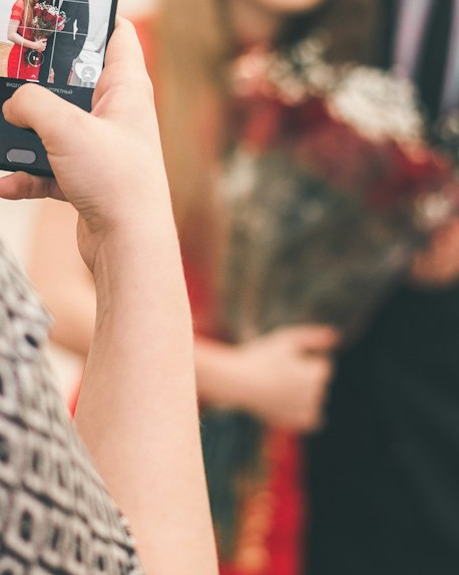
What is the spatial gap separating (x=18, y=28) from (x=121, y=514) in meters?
0.31

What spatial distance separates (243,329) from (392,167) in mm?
323

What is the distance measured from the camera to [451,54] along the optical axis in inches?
57.8

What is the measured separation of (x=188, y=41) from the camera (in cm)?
147

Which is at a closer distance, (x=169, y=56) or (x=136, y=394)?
(x=136, y=394)

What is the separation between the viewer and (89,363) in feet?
1.83

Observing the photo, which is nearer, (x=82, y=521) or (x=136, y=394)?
(x=82, y=521)

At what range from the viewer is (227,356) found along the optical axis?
1.46 metres

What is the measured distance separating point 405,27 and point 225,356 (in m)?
0.55

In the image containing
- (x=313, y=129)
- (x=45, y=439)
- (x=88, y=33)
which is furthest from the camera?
(x=313, y=129)

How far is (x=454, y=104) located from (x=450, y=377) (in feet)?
1.26

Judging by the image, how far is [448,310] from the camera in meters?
1.46

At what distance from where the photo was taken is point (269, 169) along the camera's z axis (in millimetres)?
1371

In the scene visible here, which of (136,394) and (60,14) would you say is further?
(60,14)

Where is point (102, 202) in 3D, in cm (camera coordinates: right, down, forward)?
(-7, -4, 53)

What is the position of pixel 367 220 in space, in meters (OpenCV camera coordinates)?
(0.18, -0.09, 1.37)

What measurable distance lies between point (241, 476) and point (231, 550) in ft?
0.34

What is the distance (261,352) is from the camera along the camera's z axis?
57.2 inches

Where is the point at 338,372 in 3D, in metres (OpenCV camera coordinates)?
(0.16, 0.12, 1.54)

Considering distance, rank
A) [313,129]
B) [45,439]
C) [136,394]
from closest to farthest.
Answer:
[45,439]
[136,394]
[313,129]

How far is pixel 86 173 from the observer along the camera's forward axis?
530mm

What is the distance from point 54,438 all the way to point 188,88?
42.0 inches

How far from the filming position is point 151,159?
0.54 m
